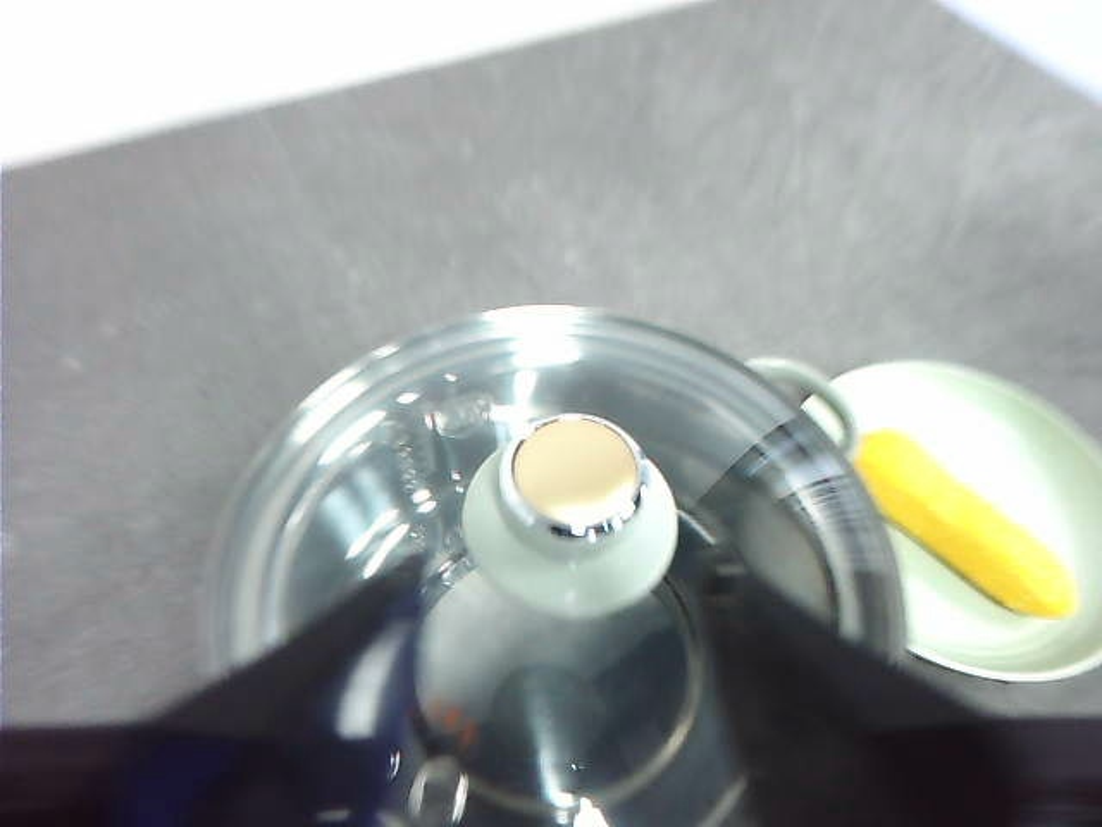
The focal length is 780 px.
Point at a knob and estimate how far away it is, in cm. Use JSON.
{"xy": [575, 509], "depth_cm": 23.2}
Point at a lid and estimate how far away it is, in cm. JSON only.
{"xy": [346, 483], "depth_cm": 32.3}
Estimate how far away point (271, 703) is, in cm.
8.2
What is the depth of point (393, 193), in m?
0.616
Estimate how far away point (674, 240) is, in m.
0.600
